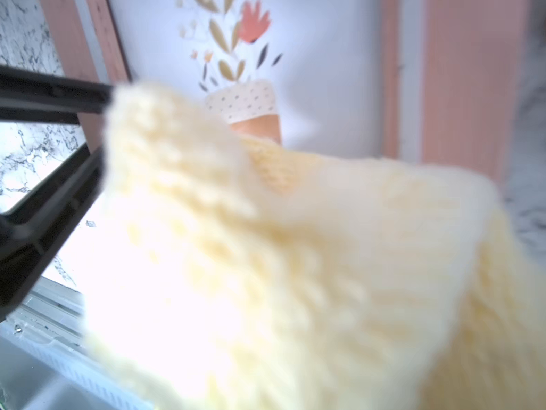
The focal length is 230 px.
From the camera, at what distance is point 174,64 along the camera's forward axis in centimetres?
9.6

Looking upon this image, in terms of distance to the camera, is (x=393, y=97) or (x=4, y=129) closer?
(x=393, y=97)

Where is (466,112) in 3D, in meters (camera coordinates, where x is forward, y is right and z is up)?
(0.070, 0.054, 0.024)

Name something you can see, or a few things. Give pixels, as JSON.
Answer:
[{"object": "blurred cloth", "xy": [287, 250]}]

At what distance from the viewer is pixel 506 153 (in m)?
0.073

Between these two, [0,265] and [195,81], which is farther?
[195,81]

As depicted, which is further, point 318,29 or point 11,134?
point 11,134

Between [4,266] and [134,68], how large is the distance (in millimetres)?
87

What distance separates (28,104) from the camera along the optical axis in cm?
7.5

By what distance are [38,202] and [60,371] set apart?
0.313 meters

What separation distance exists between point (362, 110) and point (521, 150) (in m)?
0.045

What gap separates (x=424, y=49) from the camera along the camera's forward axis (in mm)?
66

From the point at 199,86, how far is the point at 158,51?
2.3cm

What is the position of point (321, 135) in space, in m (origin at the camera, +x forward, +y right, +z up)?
(0.089, 0.018, 0.024)

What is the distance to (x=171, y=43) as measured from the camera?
0.093m

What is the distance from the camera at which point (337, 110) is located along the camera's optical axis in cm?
8.5

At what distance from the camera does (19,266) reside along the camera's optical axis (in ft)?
0.225

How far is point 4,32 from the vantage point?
117mm
